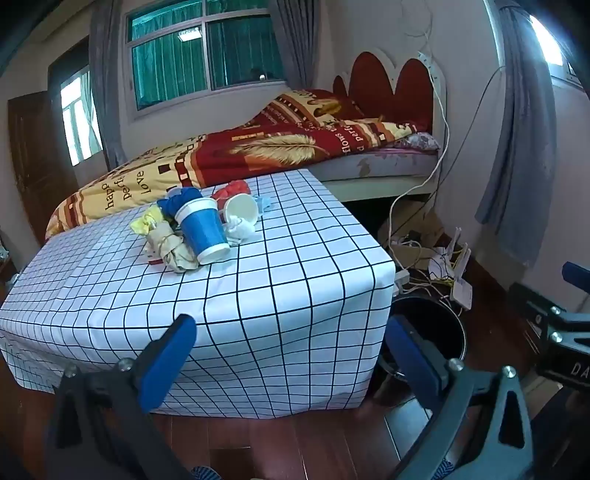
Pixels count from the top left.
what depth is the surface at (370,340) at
Maybe 352 millimetres.
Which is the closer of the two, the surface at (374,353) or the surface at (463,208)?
Should be the surface at (374,353).
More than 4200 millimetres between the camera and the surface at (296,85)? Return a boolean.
False
